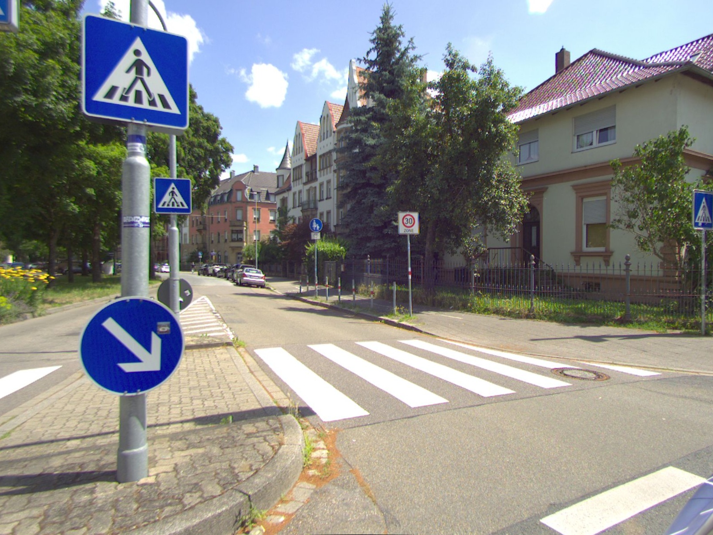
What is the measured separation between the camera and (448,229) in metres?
15.9

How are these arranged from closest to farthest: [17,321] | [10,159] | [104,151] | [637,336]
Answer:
[637,336], [17,321], [10,159], [104,151]

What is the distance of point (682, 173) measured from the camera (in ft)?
41.0

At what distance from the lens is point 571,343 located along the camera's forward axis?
28.6ft

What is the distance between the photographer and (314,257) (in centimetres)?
3044

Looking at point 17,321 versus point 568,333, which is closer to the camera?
point 568,333

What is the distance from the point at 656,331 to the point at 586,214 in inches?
329

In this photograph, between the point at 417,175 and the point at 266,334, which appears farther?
the point at 417,175

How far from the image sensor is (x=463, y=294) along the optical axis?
53.4 ft

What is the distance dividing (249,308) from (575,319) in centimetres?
1031

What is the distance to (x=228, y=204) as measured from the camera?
7519cm

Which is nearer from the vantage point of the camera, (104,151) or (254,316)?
(254,316)

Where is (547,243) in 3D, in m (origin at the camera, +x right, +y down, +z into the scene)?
(7.93, -0.97, 18.23)

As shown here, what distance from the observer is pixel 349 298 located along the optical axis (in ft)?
61.9

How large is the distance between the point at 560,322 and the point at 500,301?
2.67 metres

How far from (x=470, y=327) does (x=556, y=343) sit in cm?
218

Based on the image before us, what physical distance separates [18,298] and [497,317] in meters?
13.8

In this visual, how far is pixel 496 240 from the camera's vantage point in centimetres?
2058

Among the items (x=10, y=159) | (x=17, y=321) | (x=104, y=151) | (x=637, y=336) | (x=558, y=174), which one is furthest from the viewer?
(x=104, y=151)

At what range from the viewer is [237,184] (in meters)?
74.6

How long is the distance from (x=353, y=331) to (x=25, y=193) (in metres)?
16.6

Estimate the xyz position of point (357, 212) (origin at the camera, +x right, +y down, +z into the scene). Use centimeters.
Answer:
(4, -275, 2302)

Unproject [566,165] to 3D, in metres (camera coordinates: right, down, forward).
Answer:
(8.32, -3.87, 17.33)
